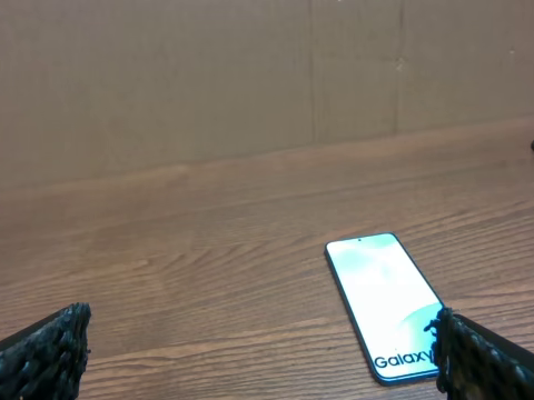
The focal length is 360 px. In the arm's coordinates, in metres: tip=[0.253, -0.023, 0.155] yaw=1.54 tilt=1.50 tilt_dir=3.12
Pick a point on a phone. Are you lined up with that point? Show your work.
Phone: pixel (391, 299)
Spot straight below the gripper: below the picture
Error right in the picture ~ 0.091 m
Error up in the picture ~ 0.157 m
Picture right, in the arm's axes = (cos(yaw), sin(yaw)) = (cos(1.54), sin(1.54)) = (0.031, 1.000)
Picture up, in the arm's axes = (-sin(yaw), cos(yaw)) = (-1.000, 0.031)
Move = error right * picture right + error up * picture up = 0.091 * (0.031, 1.000) + 0.157 * (-1.000, 0.031) = (-0.154, 0.096) m
Target = tip + move = (0.253, -0.023) + (-0.154, 0.096) = (0.099, 0.073) m
Distance to move = sqrt((-0.154)**2 + 0.096**2) = 0.181 m
Lined up (within 0.02 m)? 0.181 >= 0.02, so no
